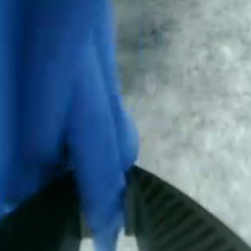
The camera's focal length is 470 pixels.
> What's the distance from my viewpoint to pixel [135, 5]? Answer in mm.
Approximately 133 millimetres.
> Tell me how far into the scene pixel [160, 192] sits, measured from the camera. Answer in mm.
Its depth is about 121 millimetres.
> In this image, is pixel [193, 165] over 200 millimetres away from the camera?
no
